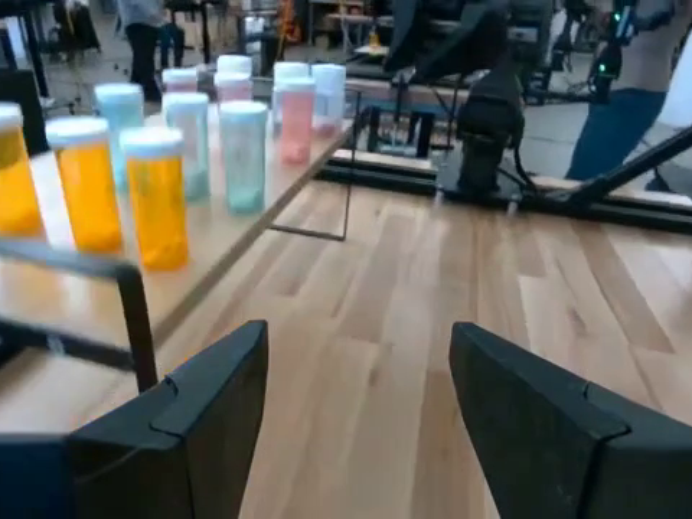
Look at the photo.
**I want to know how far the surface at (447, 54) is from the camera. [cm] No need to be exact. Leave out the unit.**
42

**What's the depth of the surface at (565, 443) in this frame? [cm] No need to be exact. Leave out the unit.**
7

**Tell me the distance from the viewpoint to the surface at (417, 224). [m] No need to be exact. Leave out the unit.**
0.65

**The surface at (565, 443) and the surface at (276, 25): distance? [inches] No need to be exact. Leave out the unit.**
221

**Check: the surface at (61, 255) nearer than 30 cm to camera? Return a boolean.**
True

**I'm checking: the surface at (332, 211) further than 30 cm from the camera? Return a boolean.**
True

